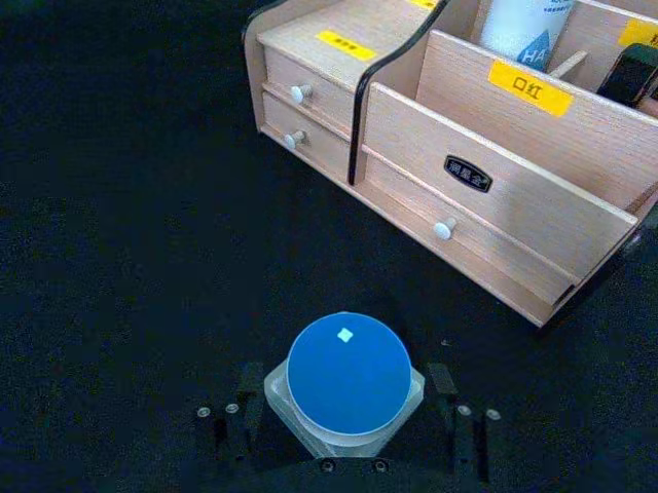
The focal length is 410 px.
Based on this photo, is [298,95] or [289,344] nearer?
[289,344]

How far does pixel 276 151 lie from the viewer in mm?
341

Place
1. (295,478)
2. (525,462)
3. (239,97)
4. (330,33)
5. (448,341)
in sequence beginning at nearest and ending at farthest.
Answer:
(295,478) < (525,462) < (448,341) < (330,33) < (239,97)

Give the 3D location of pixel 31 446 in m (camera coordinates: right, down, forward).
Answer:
(-0.150, 0.102, 0.204)

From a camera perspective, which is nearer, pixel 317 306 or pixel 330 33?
pixel 317 306

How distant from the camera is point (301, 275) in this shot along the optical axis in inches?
10.48

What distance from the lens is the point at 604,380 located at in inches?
8.89

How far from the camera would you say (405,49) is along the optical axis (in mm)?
255

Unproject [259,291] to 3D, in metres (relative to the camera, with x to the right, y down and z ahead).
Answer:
(-0.043, 0.028, 0.259)

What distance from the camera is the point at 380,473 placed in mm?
98

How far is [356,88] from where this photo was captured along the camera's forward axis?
0.249 m

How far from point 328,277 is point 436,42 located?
0.168m

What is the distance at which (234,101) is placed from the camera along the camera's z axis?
1.266ft

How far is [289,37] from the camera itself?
0.295 metres

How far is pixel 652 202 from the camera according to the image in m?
0.182

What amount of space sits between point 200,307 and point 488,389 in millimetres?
175

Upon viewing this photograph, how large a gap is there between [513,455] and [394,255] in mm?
133

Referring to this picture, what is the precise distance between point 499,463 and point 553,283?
5.80 inches

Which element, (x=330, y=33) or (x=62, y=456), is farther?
(x=330, y=33)

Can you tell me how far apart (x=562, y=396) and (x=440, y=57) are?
218mm

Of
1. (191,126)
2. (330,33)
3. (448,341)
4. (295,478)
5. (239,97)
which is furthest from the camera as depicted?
(239,97)

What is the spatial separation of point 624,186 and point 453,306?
116 millimetres

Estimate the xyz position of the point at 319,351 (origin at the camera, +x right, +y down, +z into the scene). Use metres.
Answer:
(-0.003, 0.046, 0.176)
